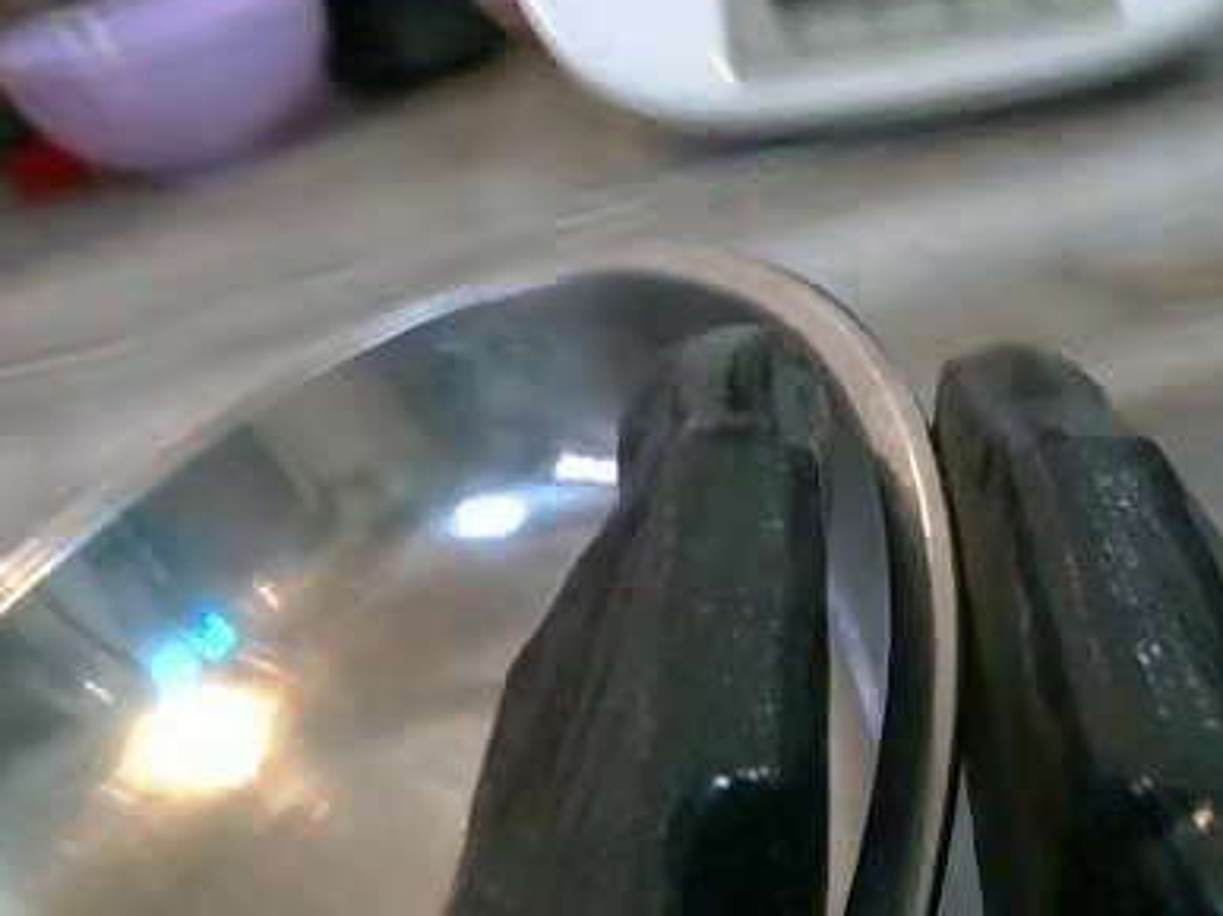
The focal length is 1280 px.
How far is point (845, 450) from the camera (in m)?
0.106
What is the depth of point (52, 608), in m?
0.183
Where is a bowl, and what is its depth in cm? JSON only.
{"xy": [121, 90], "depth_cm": 48.3}
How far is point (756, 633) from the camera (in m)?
0.066
